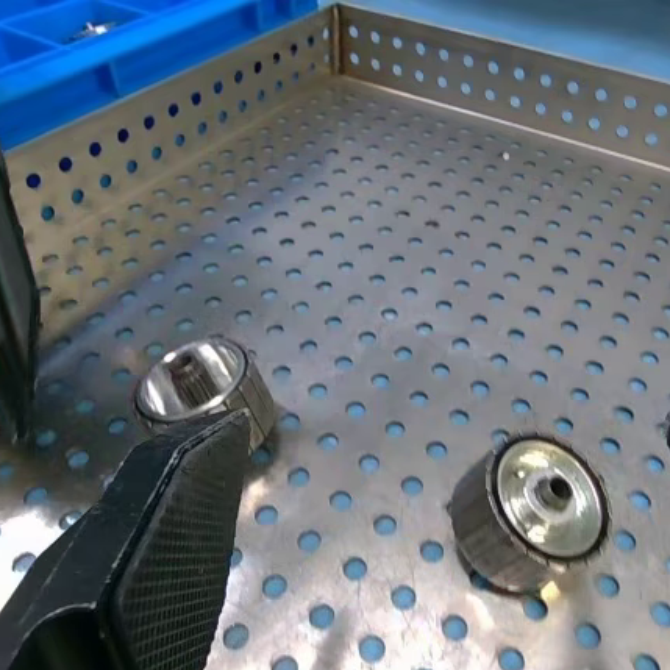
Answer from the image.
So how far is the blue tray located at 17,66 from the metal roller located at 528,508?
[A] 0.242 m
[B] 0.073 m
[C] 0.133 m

A

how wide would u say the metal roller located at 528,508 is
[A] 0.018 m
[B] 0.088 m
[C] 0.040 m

C

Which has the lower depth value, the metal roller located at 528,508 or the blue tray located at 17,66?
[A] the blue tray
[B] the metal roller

B

